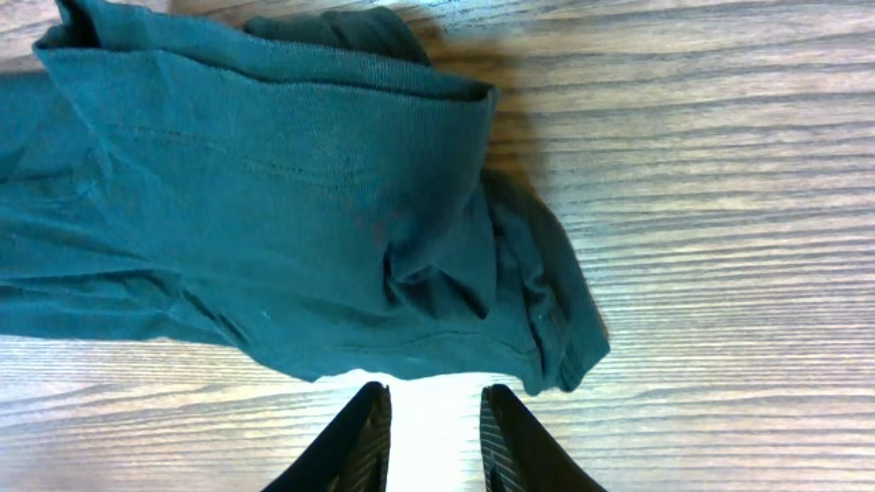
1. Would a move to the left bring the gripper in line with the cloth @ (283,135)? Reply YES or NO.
YES
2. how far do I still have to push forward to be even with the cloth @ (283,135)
6.9 centimetres or so.
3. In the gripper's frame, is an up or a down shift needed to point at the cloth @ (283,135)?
Move up.
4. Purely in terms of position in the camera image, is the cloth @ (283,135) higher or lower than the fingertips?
The cloth @ (283,135) is higher in the camera image.
